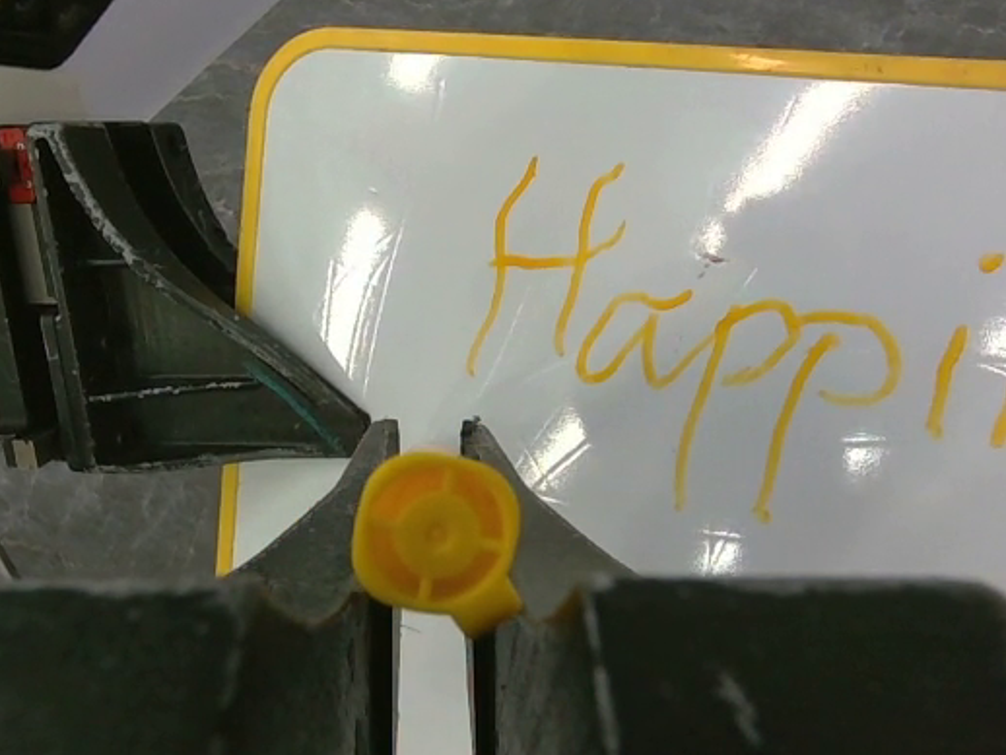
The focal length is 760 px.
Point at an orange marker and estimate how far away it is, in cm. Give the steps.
Pixel: (437, 542)
Endpoints: (352, 544), (517, 544)
Size in the image = 517 - 352 = 165 px
Real size ~ 1.7 cm
Depth = focal length * real size / size in the image = 760 * 1.7 / 165 = 7.8 cm
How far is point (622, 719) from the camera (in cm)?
3.6
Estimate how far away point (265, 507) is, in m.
0.247
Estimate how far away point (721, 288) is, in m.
0.185
